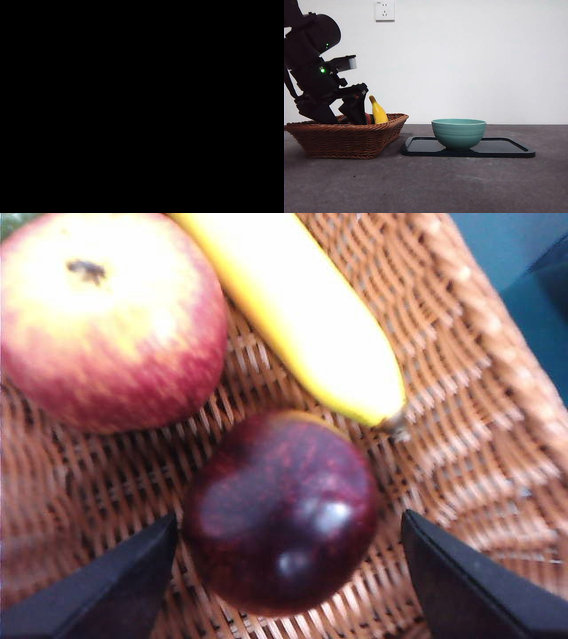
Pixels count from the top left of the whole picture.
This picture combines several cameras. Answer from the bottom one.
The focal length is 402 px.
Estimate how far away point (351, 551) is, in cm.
10.5
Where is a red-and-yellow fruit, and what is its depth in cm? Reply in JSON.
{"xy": [107, 311], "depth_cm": 10.6}
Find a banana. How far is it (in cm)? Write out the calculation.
Position in the image: (302, 311)
Edge pixels: (260, 334), (340, 271)
Apparent span = √((340 − 260)² + (334 − 271)²) = 102 px
Actual span ≈ 3.8 cm
Distance from the camera = focal length × actual span / apparent span = 402 × 3.8 / 102 = 15.0 cm
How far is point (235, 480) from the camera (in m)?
0.107
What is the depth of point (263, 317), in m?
0.151
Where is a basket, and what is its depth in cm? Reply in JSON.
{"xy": [479, 391], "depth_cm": 13.9}
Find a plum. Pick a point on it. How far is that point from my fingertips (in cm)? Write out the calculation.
Where the fingertips would meet: pixel (294, 523), depth ≈ 12.3 cm
Plum: pixel (282, 510), depth ≈ 10.1 cm
Ahead = object depth − fingertip depth = 10.1 − 12.3 = -2.2 cm
Right of the fingertips ≈ -0.3 cm
Down from the fingertips ≈ -0.9 cm
Straight-line distance = √(ahead² + right² + down²) = √((-2.2)² + (-0.3)² + (-0.9)²) = 2.4 cm
